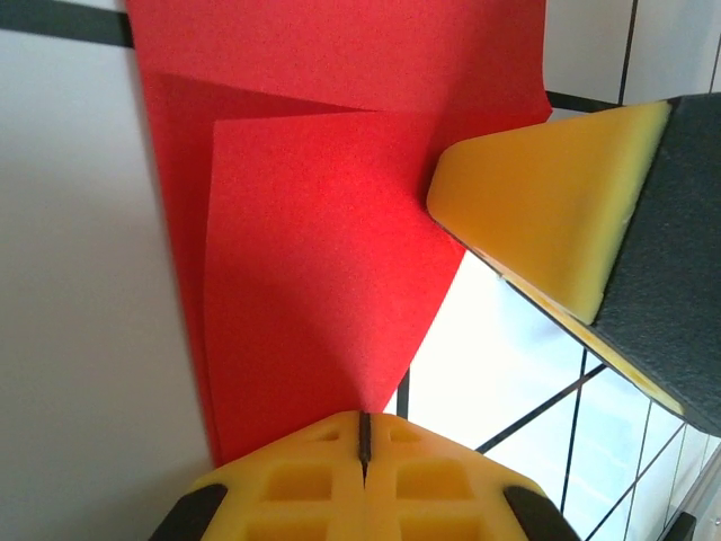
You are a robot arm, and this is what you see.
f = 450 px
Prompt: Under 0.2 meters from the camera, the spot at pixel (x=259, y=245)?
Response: yes

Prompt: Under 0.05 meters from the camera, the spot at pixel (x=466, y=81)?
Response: no

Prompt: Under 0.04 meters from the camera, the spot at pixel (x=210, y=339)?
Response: no

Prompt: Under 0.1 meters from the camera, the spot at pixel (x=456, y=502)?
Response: yes

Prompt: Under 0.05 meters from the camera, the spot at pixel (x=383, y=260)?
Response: no

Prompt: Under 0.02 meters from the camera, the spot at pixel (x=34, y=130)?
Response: no

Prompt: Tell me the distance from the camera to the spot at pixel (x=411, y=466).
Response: 0.071 meters

